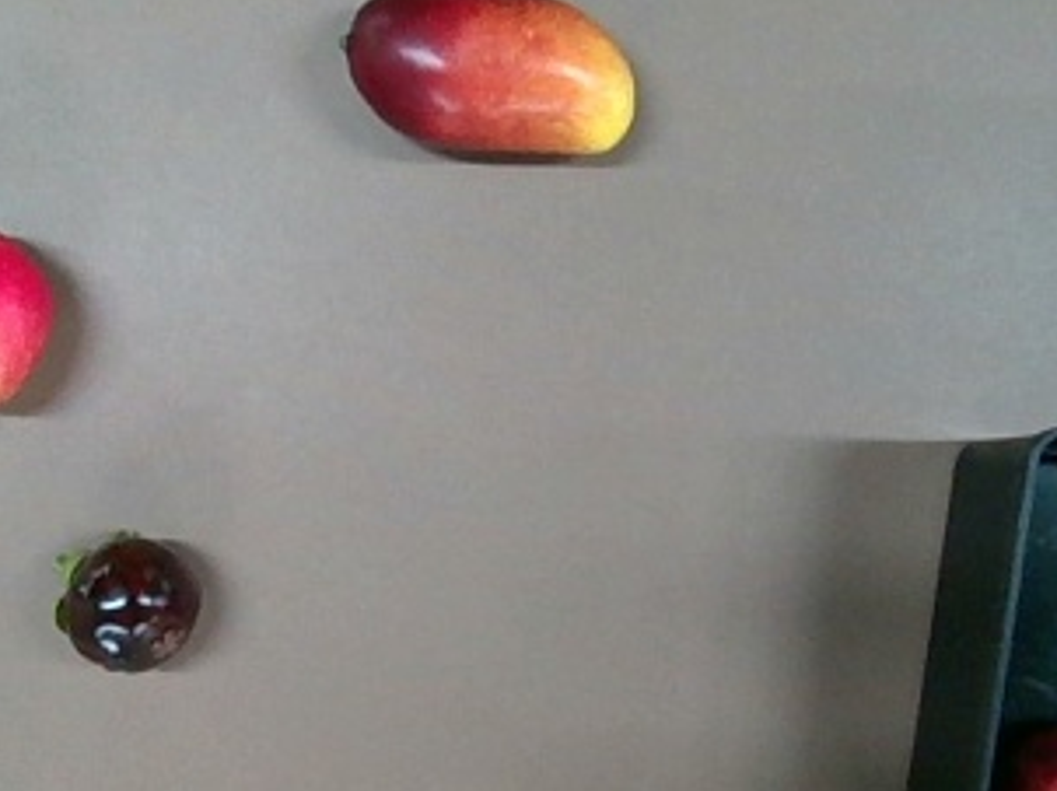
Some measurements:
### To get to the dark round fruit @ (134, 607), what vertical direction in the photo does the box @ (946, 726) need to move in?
up

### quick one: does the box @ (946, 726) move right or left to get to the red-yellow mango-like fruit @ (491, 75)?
left

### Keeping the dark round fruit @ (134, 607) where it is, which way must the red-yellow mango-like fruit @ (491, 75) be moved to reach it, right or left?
left

